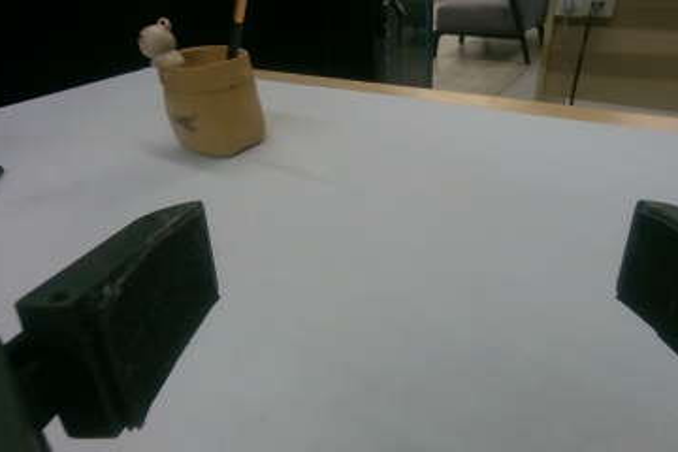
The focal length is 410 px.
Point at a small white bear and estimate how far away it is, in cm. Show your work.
Location: (157, 38)
Edges: (141, 51), (173, 40)
Span in pixels = sqrt((173 - 141)^2 + (51 - 40)^2) = 34 px
True span ≈ 2.6 cm
Depth = focal length * true span / span in pixels = 410 * 2.6 / 34 = 31.4 cm
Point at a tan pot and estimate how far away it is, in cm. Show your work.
Location: (213, 110)
Edges: (166, 112), (254, 91)
Span in pixels = sqrt((254 - 166)^2 + (112 - 91)^2) = 90 px
True span ≈ 7.7 cm
Depth = focal length * true span / span in pixels = 410 * 7.7 / 90 = 35.1 cm
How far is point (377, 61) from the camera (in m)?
1.625
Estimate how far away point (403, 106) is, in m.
0.446
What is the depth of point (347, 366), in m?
0.176
